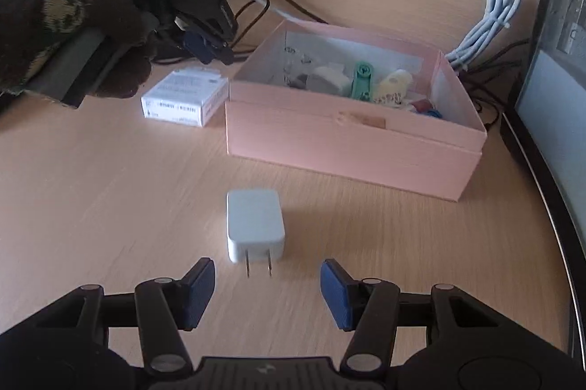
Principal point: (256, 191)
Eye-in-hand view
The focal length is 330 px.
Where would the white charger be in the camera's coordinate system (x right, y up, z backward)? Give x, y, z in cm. (-0.6, -2.1, -20.1)
